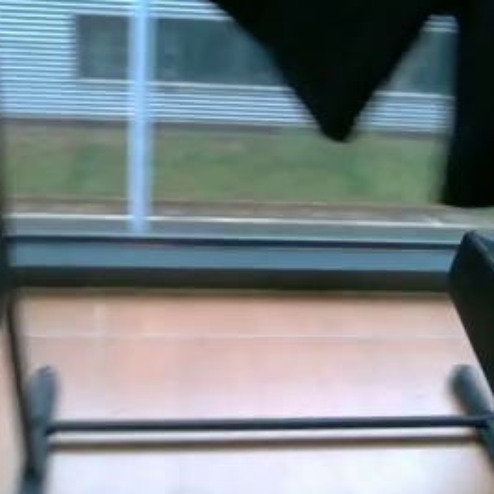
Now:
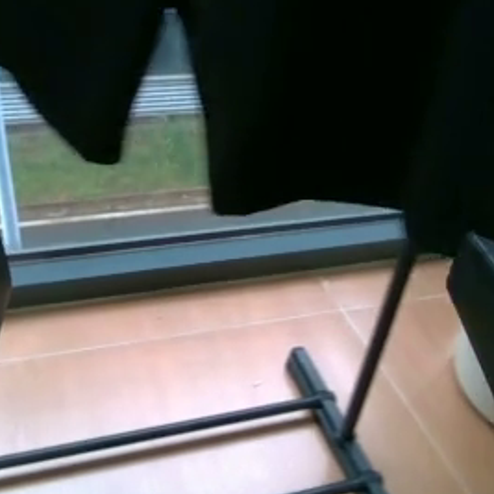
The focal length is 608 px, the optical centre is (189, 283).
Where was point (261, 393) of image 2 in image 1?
[423, 404]
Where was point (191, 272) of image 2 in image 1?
[353, 278]
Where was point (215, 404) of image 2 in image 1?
[376, 408]
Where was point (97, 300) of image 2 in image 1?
[260, 292]
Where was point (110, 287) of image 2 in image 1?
[274, 281]
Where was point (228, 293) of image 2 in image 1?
[386, 303]
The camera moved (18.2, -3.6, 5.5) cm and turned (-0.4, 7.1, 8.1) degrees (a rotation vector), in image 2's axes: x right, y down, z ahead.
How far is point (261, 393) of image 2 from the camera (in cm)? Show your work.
In image 1: (423, 404)
Lens distortion: small
Corrected for the turn = (423, 404) rotated by (0.4, -7.1, -8.1) degrees = (354, 367)
Parallax in x = 354 - 261 = 93 px
Pixels from centre = 354 - 189 = 165 px
Depth = (focal length * move right - pixels from centre * move ahead) / parallax = (608 * 18.2 - 165 * 5.5) / 93 = (11065.6 - 907.5) / 93 = 10158.1 / 93 = 109.2 cm
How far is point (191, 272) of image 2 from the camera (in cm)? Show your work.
In image 1: (353, 278)
Lens distortion: small
Corrected for the turn = (353, 278) rotated by (0.4, -7.1, -8.1) degrees = (272, 257)
Parallax in x = 272 - 191 = 81 px
Pixels from centre = 272 - 189 = 83 px
Depth = (focal length * move right - pixels from centre * move ahead) / parallax = (608 * 18.2 - 83 * 5.5) / 81 = (11065.6 - 456.5) / 81 = 10609.1 / 81 = 131.0 cm
